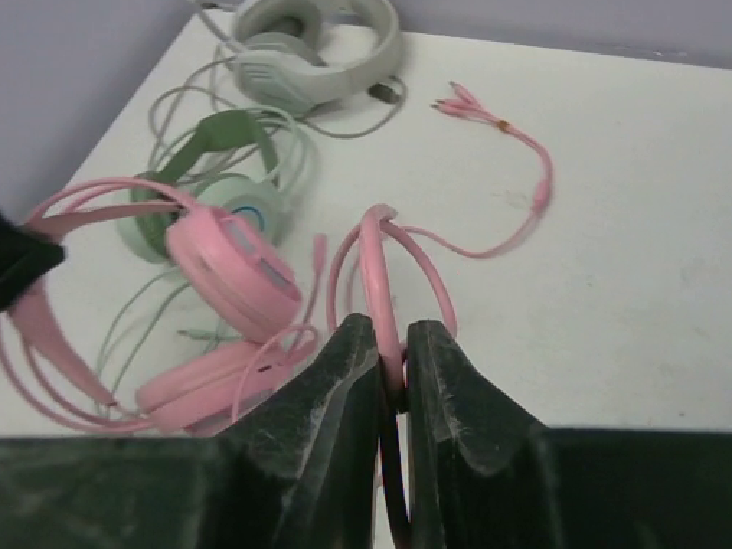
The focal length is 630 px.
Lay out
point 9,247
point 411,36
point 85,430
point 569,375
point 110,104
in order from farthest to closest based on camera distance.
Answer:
point 110,104 → point 411,36 → point 85,430 → point 569,375 → point 9,247

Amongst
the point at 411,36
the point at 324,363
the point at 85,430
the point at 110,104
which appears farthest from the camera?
the point at 110,104

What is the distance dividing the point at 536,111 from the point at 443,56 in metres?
0.152

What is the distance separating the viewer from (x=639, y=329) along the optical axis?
1.694 ft

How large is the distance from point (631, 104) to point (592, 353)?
277 millimetres

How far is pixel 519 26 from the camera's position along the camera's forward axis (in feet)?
2.310

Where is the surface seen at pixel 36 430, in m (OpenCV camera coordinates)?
(-0.343, 0.163, 0.680)

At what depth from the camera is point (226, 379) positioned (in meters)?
0.429

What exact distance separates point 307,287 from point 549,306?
0.245m

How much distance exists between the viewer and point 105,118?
0.921m

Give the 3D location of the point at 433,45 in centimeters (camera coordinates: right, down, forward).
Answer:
(8.3, -28.2, 75.7)

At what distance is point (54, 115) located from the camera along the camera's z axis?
2.805 ft

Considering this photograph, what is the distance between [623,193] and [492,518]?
1.933 feet

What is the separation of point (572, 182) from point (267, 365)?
354mm

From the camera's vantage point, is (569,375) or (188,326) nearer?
(569,375)

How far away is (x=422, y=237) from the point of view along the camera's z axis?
63.3 centimetres

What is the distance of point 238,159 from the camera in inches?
30.49

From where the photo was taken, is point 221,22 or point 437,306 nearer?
point 437,306

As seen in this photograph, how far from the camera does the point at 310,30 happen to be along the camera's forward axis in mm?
787

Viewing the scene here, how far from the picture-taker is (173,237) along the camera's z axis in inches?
16.51

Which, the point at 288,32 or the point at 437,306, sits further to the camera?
the point at 288,32

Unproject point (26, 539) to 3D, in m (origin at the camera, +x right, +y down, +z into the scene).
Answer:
(-0.016, 0.013, 0.032)

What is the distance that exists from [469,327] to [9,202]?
638 millimetres
